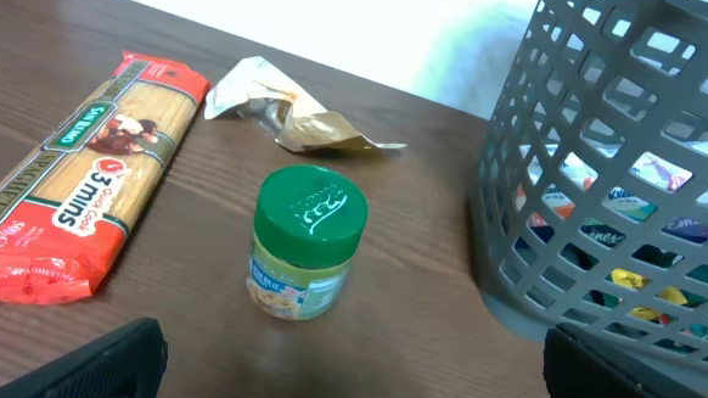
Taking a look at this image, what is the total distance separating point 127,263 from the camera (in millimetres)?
263

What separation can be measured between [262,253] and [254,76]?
0.25 m

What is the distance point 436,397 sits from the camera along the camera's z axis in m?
0.25

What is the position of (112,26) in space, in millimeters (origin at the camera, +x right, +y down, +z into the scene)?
(-318, -227, 516)

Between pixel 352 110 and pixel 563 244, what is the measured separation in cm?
33.8

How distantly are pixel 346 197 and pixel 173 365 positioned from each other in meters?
0.14

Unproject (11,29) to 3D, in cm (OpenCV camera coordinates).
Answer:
(-38.6, -19.1, 44.3)

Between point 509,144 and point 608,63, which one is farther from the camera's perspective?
point 509,144

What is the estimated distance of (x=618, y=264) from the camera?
23.4 cm

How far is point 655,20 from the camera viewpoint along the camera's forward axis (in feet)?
0.58

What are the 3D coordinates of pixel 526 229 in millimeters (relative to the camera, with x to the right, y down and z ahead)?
(114, 20, 260)

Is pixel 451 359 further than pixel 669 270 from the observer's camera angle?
Yes

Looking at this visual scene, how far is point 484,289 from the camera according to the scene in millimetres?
324

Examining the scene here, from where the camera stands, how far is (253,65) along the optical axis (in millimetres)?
421

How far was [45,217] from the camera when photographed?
0.24m

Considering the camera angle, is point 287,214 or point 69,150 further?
point 69,150

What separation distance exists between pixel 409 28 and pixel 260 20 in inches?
8.68

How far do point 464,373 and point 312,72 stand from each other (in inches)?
17.71

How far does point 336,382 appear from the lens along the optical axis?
24.0 centimetres

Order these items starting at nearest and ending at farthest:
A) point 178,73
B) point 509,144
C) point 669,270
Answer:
point 669,270 < point 509,144 < point 178,73

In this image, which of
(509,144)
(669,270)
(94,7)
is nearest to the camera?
(669,270)

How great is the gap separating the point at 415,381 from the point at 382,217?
0.15 metres

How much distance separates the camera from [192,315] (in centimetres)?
24.7
